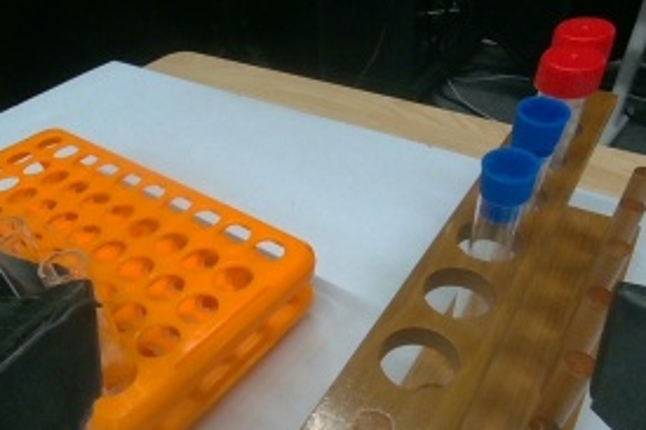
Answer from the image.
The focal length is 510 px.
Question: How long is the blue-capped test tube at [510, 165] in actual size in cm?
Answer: approx. 3.7 cm

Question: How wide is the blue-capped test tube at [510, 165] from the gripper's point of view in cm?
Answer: approx. 1.3 cm

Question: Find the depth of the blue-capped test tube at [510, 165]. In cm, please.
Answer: approx. 15.2 cm

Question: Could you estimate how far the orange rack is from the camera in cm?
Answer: approx. 23.5 cm

